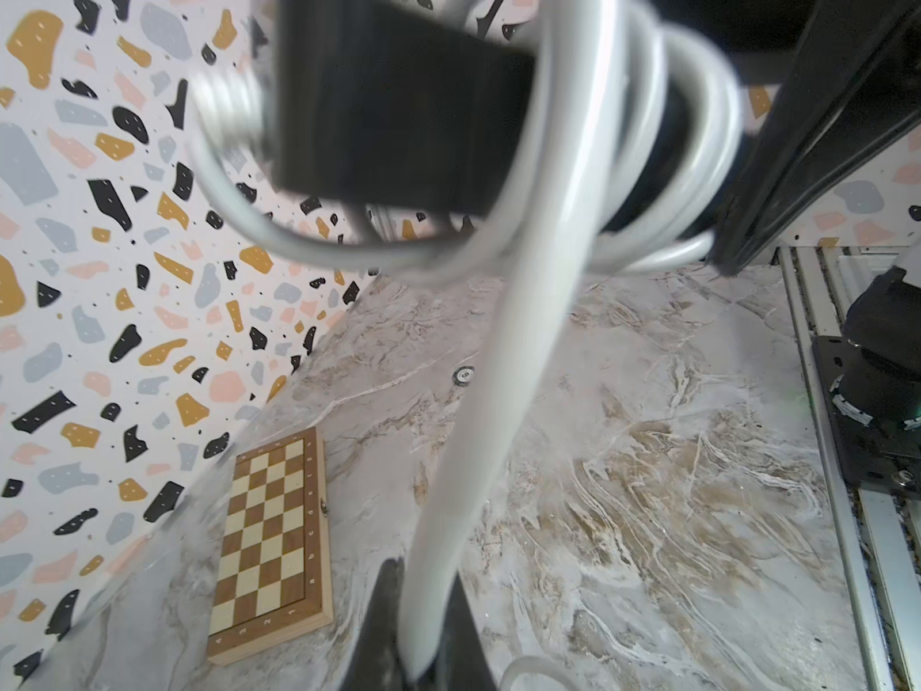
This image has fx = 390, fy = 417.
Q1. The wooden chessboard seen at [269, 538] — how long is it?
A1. about 0.236 m

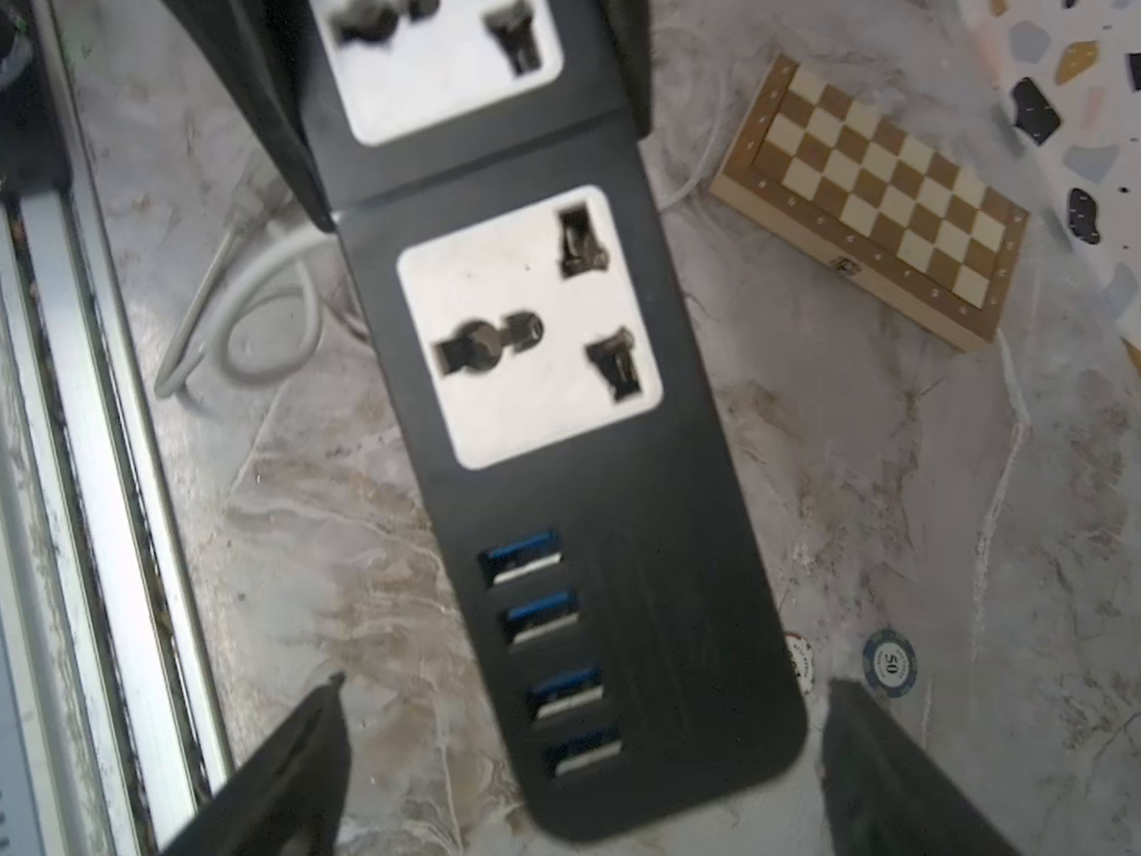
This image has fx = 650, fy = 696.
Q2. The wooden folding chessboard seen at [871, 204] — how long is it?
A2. about 0.241 m

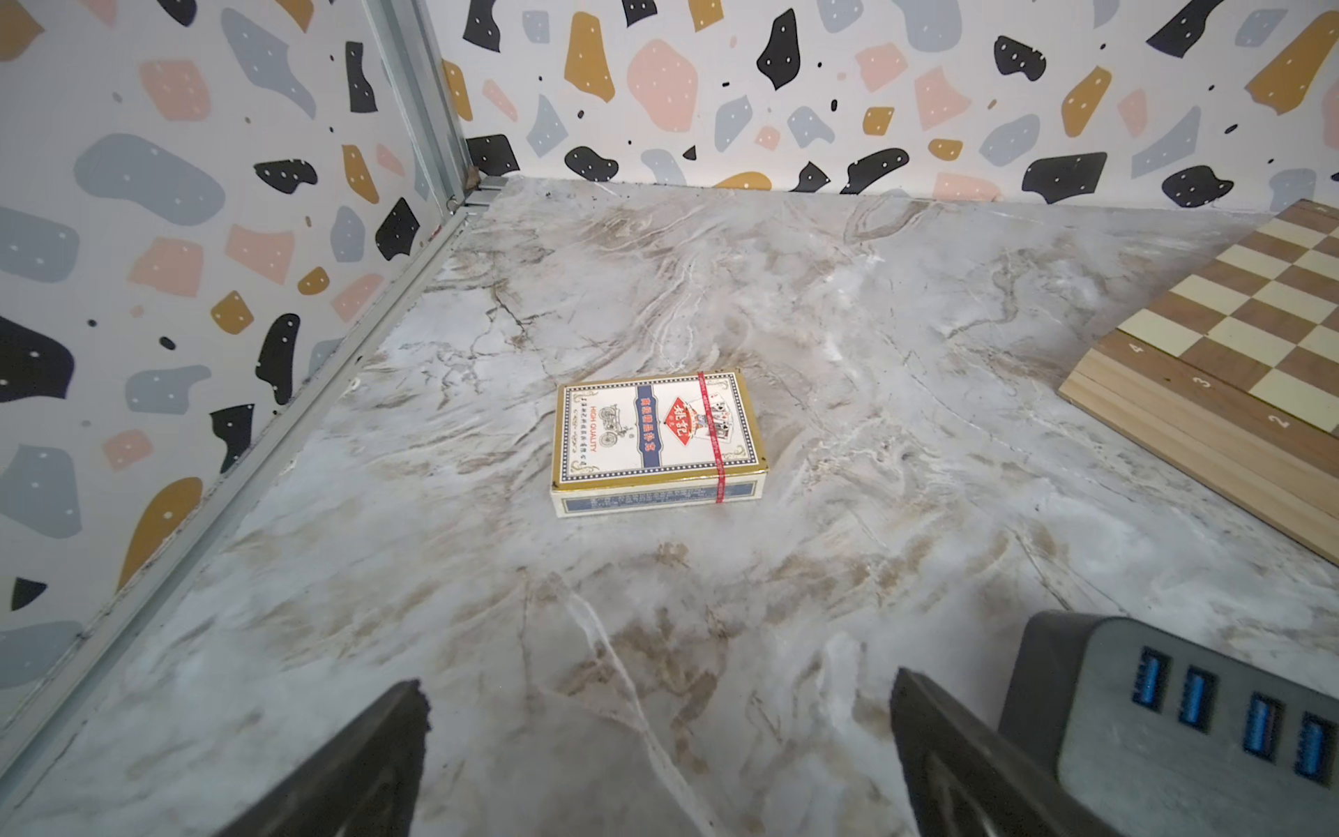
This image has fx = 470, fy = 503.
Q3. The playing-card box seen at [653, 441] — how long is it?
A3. about 0.089 m

